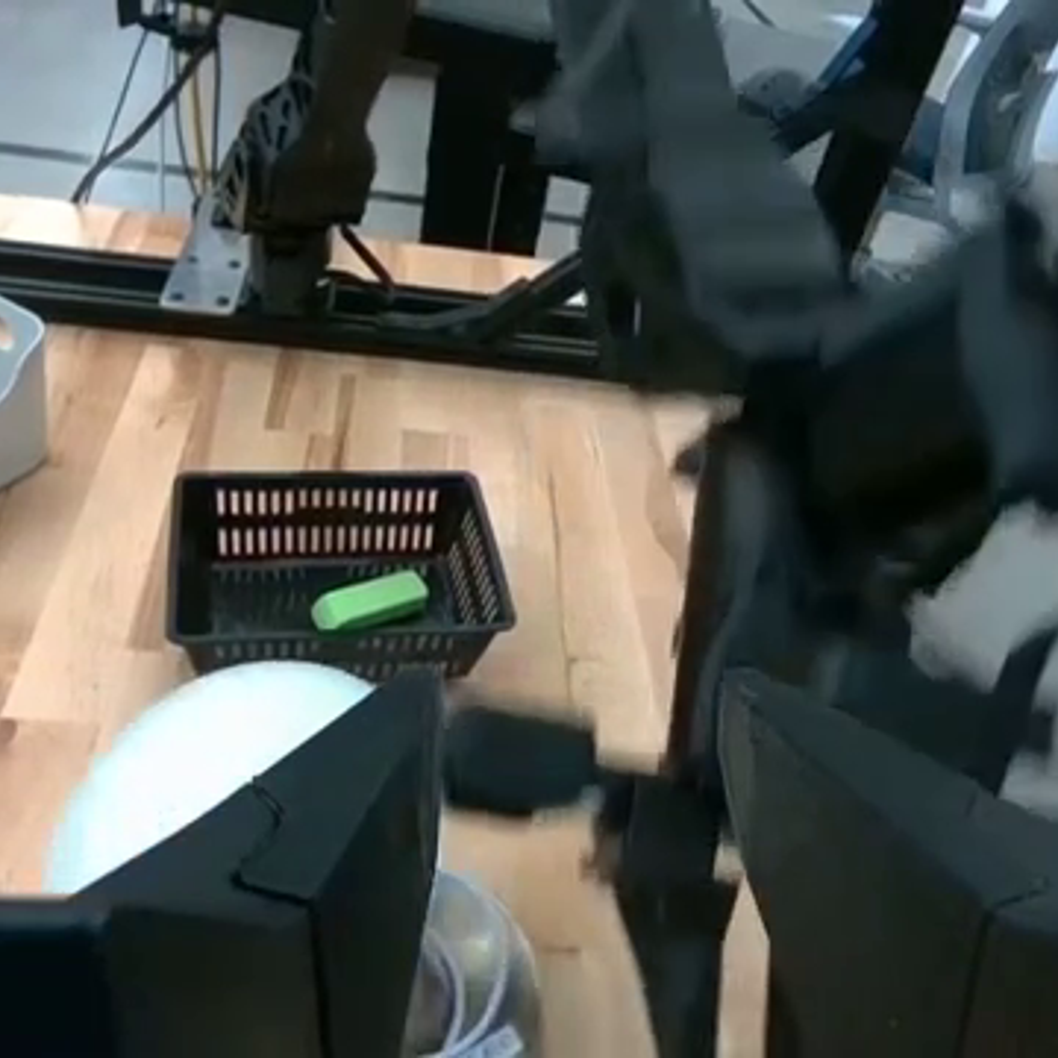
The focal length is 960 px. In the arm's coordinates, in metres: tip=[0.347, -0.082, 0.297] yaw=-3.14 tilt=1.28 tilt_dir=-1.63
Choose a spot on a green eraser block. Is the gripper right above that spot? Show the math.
Green eraser block: pixel (380, 601)
Spot straight below the gripper: below the image
Offset right in the image ≈ -0.024 m
Offset up in the image ≈ 0.282 m
Image right, in the arm's axes = (cos(yaw), sin(yaw)) = (cos(-3.14), sin(-3.14)) = (-1.000, -0.002)
Image up, in the arm's axes = (-sin(yaw), cos(yaw)) = (0.002, -1.000)
Move = offset right × image right + offset up × image up = -0.024 × (-1.000, -0.002) + 0.282 × (0.002, -1.000) = (0.025, -0.282) m
Goal = tip + move = (0.347, -0.082) + (0.025, -0.282) = (0.372, -0.364) m
Distance to move = √(0.025² + (-0.282)²) = 0.283 m
Lined up (within 0.02 m)? 0.283 ≥ 0.02, so no
